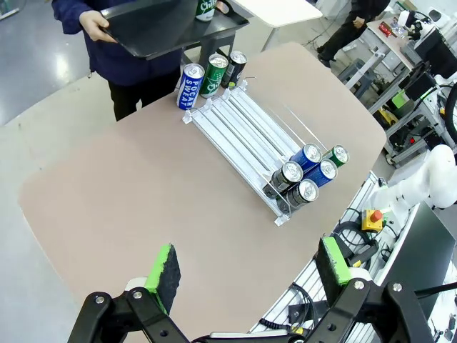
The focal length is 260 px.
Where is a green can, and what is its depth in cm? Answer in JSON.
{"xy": [218, 64], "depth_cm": 62.3}
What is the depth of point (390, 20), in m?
1.772
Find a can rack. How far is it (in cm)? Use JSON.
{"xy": [246, 135], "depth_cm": 71.5}
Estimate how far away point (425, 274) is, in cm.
82.5
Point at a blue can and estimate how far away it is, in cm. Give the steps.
Location: (323, 173)
Opposite edges: (315, 165), (329, 181)
Span in pixels = √((329 − 315)² + (181 − 165)²) = 21 px
Physical span ≈ 4.9 cm
Depth = focal length × physical span ÷ span in pixels = 260 × 4.9 ÷ 21 = 60.7 cm
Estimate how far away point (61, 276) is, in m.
0.441
